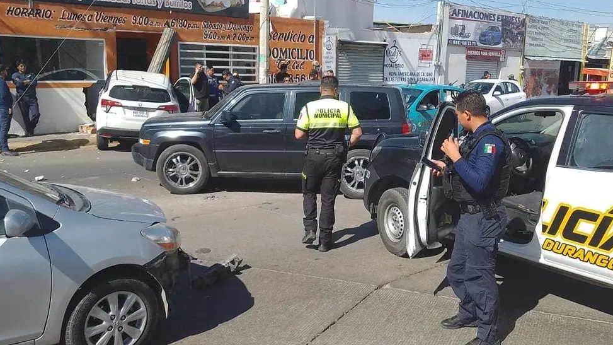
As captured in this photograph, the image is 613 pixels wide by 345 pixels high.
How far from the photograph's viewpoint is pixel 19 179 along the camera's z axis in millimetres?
4195

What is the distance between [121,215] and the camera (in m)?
4.26

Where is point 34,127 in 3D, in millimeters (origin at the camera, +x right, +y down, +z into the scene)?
(-6489, -1064, 15411)

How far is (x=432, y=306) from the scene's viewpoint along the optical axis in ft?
16.6

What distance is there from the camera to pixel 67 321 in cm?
388

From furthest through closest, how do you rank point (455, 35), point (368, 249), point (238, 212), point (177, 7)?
1. point (455, 35)
2. point (177, 7)
3. point (238, 212)
4. point (368, 249)

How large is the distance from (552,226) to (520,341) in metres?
0.87

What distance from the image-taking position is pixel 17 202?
12.2 feet

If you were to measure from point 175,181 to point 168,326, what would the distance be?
5153 mm

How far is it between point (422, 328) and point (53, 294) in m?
2.54

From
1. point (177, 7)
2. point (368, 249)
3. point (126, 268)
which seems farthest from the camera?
point (177, 7)

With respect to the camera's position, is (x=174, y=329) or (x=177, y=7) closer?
(x=174, y=329)

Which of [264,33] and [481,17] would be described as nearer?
[264,33]

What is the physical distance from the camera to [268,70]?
1732 centimetres

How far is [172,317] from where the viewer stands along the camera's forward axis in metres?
4.87

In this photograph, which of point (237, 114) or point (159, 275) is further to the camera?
point (237, 114)

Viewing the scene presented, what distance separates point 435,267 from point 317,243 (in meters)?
1.41

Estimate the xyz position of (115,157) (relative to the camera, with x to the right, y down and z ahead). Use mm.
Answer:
(-3937, -308, 13227)

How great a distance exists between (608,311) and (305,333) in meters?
2.47

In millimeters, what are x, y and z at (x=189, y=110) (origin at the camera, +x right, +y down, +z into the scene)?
(-2837, -1508, 15514)

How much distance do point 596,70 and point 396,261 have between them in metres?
30.5

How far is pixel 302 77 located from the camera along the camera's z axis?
2154 cm

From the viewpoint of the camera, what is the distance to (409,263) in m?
6.22
